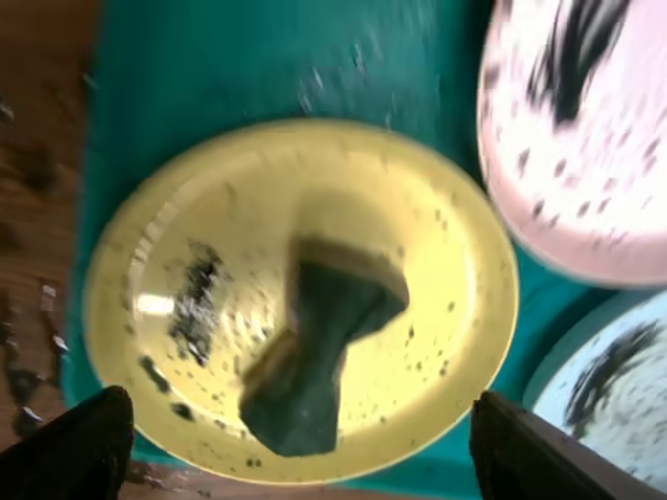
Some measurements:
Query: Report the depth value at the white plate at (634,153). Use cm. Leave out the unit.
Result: 19.3
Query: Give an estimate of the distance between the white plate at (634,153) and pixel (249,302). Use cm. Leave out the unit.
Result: 17.4
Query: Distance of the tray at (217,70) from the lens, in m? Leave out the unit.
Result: 0.162
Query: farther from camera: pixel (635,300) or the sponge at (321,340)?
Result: pixel (635,300)
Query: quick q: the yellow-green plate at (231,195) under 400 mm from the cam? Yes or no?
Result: Yes
